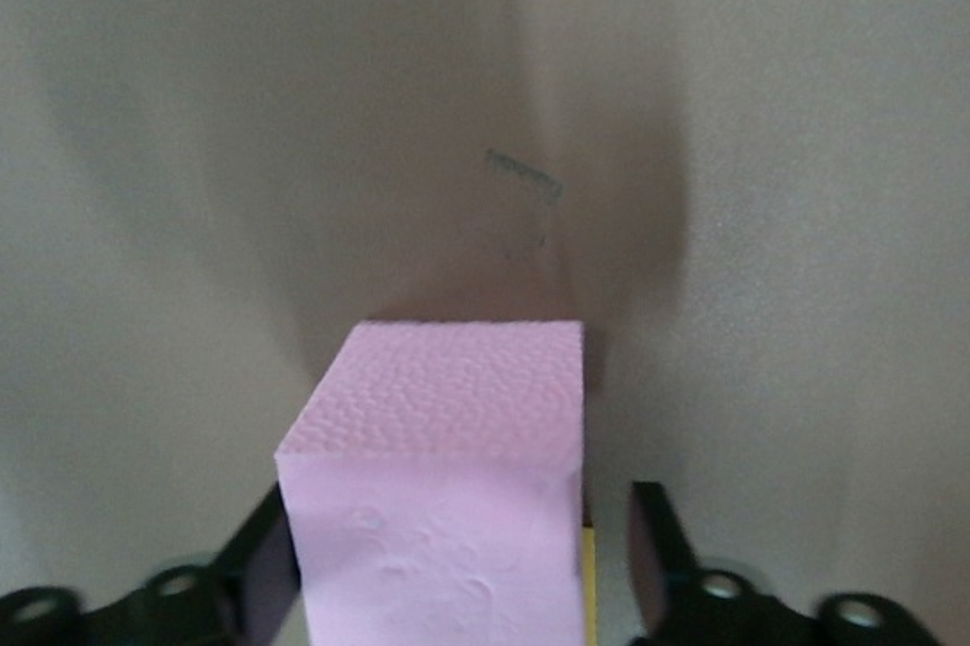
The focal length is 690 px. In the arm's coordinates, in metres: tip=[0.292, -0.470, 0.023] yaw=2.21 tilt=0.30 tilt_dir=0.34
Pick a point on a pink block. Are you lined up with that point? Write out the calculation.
Pink block: at (429, 462)
Spot straight below the gripper: (468, 535)
Gap right in the image ≈ -0.003 m
Gap up in the image ≈ 0.038 m
Image right, in the arm's axes = (cos(yaw), sin(yaw)) = (cos(2.21), sin(2.21)) = (-0.597, 0.803)
Image up, in the arm's axes = (-sin(yaw), cos(yaw)) = (-0.803, -0.597)
Move = gap right × image right + gap up × image up = -0.003 × (-0.597, 0.803) + 0.038 × (-0.803, -0.597) = (-0.029, -0.025) m
New position = tip + move = (0.292, -0.470) + (-0.029, -0.025) = (0.263, -0.495) m
Distance to move = √((-0.029)² + (-0.025)²) = 0.038 m
Lined up (within 0.02 m)? 0.038 ≥ 0.02, so no
